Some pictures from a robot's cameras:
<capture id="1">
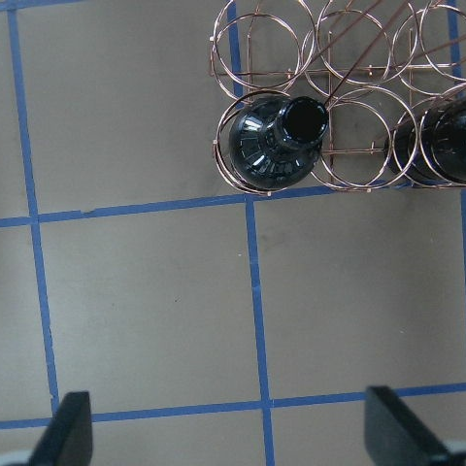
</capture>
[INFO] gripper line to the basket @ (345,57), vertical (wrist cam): 0.22 m up
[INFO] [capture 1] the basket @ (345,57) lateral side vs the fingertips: right
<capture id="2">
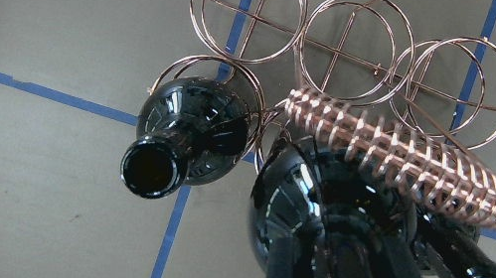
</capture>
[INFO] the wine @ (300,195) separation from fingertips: 0.03 m
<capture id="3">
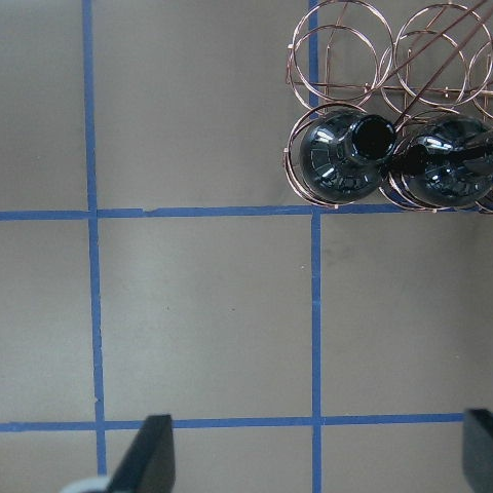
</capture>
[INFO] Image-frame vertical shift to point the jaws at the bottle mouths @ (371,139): up
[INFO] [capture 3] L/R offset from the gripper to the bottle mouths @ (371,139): 0.04 m to the right
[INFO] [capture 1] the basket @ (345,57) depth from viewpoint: 0.48 m
